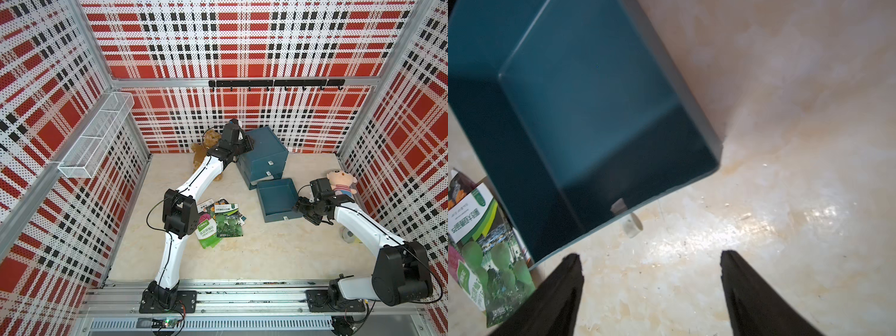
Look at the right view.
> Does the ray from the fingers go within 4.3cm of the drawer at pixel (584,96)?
Nope
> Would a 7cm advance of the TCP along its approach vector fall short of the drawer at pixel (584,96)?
Yep
